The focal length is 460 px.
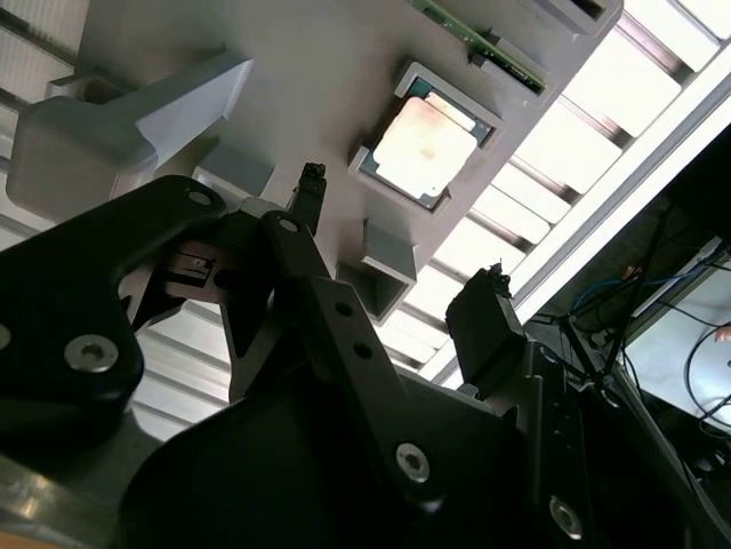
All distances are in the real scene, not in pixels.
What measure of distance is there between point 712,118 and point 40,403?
0.313 m

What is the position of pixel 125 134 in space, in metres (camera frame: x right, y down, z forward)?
(-0.061, -0.035, 0.115)

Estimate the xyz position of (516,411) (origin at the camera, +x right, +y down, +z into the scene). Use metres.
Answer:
(0.033, 0.030, 0.097)

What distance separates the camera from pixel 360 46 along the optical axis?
0.726 ft

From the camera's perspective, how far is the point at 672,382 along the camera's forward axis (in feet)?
4.372

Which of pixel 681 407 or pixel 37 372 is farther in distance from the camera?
pixel 681 407

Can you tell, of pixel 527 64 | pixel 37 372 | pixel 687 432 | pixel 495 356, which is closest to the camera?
pixel 37 372

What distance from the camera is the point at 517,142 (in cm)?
24.5

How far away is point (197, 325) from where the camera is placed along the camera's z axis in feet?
1.067

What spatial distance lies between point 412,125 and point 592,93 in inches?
3.90

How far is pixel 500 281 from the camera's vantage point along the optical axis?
0.145 m

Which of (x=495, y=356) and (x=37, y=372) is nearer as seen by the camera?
(x=37, y=372)

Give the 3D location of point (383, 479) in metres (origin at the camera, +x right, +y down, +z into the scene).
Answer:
(0.003, 0.028, 0.060)

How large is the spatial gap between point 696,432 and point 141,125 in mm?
1944

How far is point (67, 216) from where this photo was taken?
11.7cm

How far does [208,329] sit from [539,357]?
26.4cm

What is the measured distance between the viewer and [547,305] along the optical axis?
4.459ft

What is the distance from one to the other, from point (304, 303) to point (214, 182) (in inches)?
6.12

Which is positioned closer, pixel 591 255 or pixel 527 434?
pixel 527 434

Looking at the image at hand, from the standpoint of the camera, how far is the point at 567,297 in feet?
4.407

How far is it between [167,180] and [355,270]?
0.192 meters

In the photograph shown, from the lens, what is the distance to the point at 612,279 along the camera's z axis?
1295mm

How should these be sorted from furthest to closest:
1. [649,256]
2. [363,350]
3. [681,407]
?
[681,407]
[649,256]
[363,350]
